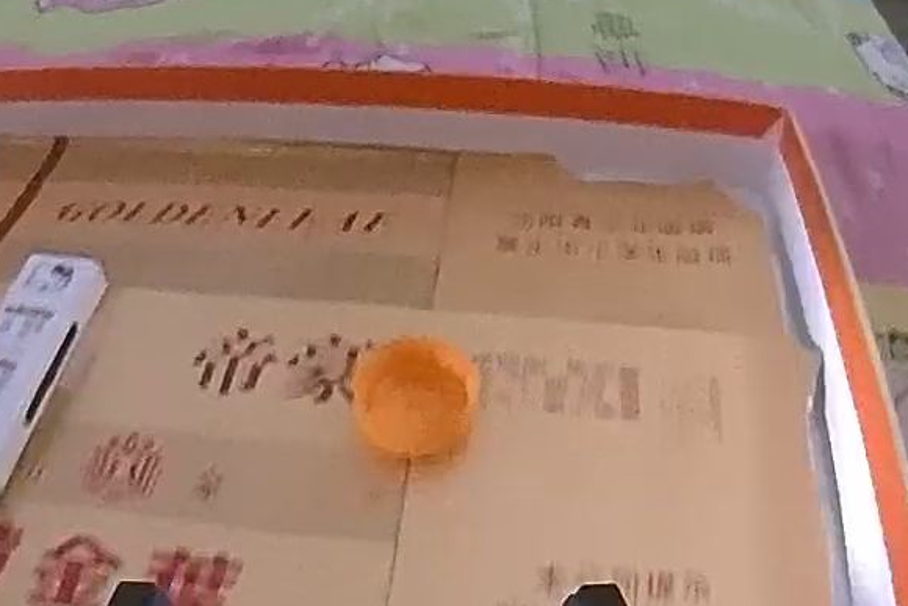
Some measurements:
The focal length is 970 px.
The shallow orange-rimmed tray located at (381,96) and the orange cap located at (417,395): distance (cm)? Round it. Reply in plain English. approx 12 cm
nearer the camera? the orange cap located at (417,395) or the shallow orange-rimmed tray located at (381,96)
Reply in plain English. It's the orange cap.
Could you tell me whether the orange cap located at (417,395) would fit into a gap 6 cm wide? Answer yes or no. Yes.
Say the depth of the white Hello Kitty box located at (8,370). Give it in cm. Round it. Reply in plain English. That's 24 cm.
